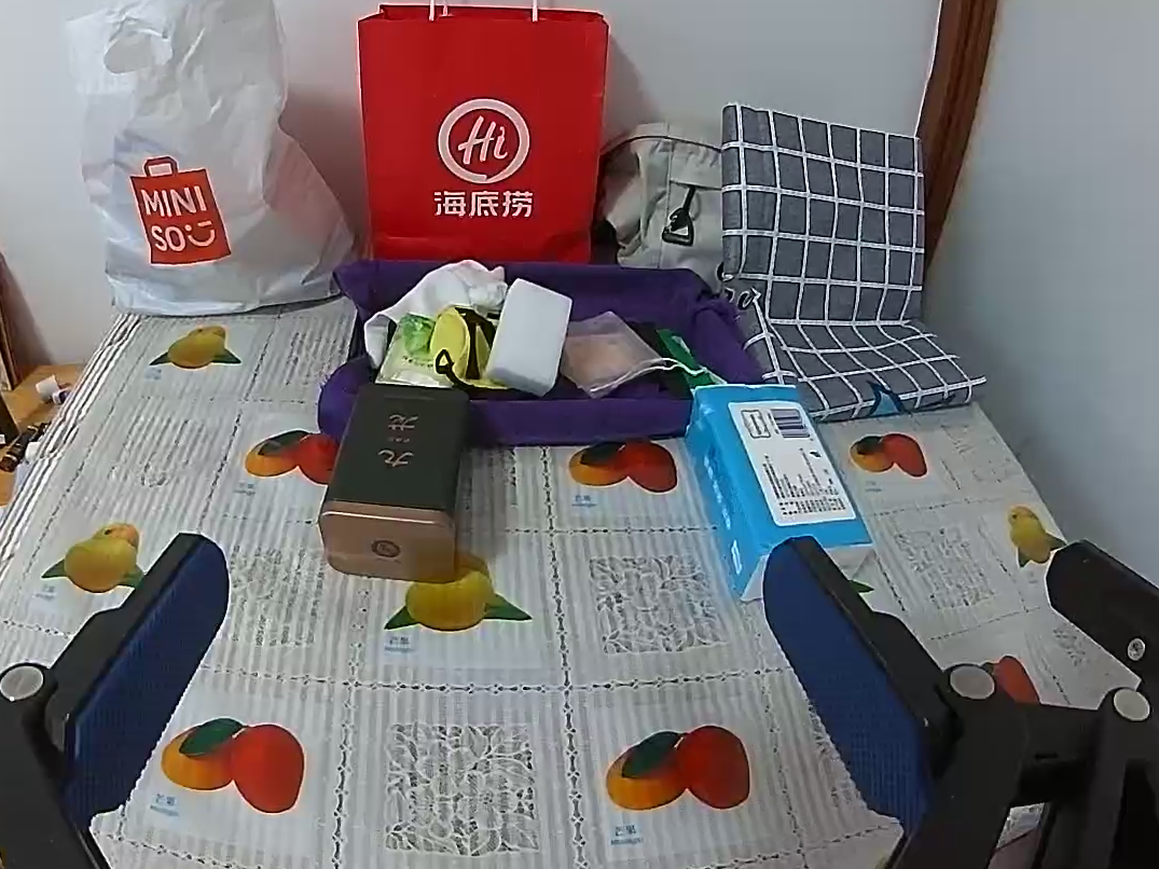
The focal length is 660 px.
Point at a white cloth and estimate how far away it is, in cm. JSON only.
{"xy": [461, 284], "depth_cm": 60.1}
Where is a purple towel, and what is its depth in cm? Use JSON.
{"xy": [671, 299], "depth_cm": 65.1}
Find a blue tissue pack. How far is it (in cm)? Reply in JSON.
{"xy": [767, 473], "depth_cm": 41.1}
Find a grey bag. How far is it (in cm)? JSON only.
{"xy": [659, 196], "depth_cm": 66.4}
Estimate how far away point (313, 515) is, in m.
0.445
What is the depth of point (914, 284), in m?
0.638
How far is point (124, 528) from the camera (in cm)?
41.5
